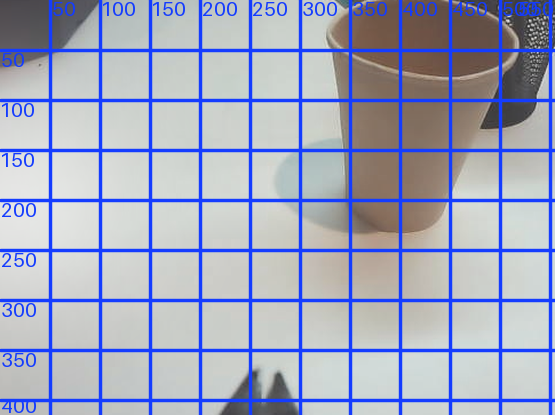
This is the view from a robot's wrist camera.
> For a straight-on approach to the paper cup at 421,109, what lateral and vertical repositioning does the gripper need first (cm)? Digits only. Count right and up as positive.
(+4.9, +0.9)
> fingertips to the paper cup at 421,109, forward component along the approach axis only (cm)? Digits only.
12.3
